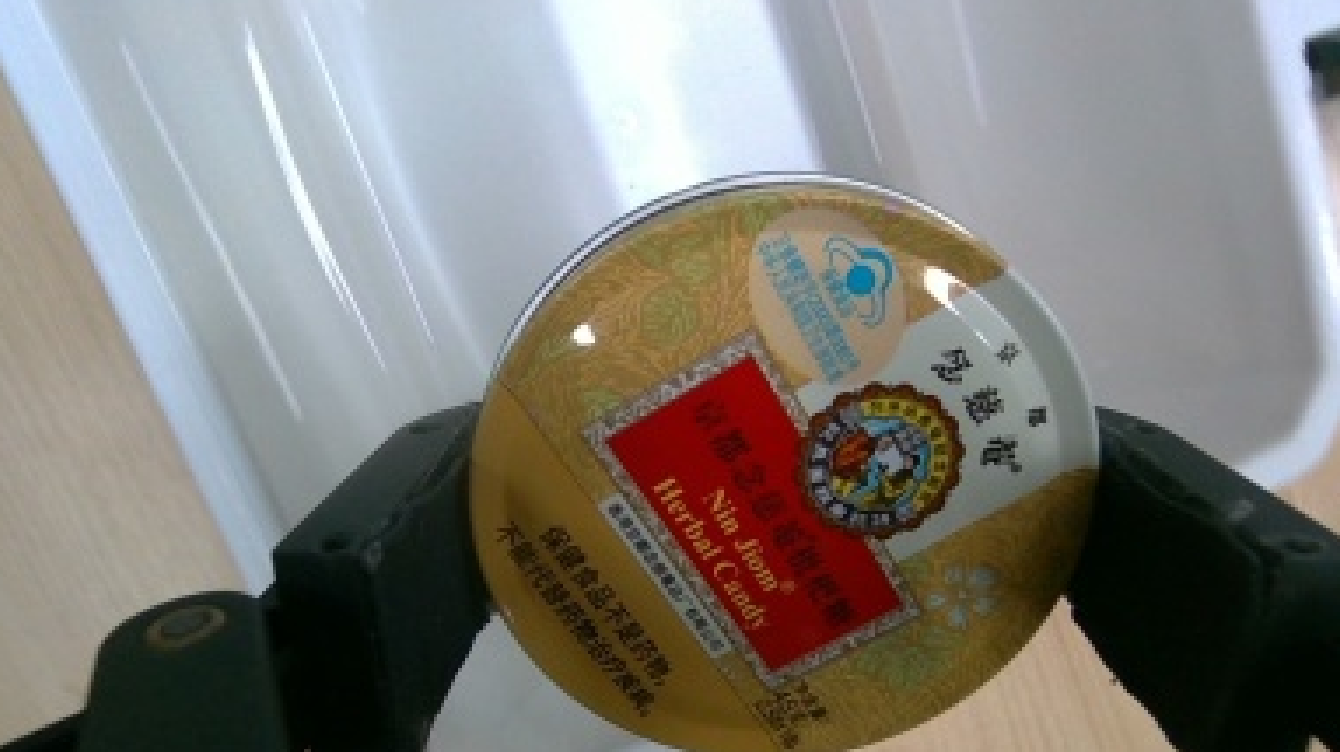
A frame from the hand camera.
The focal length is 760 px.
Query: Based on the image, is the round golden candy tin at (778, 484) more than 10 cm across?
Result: No
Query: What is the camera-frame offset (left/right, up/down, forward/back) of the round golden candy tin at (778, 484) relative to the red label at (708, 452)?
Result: 0.7 cm to the right, then 0.3 cm down, then 0.1 cm forward
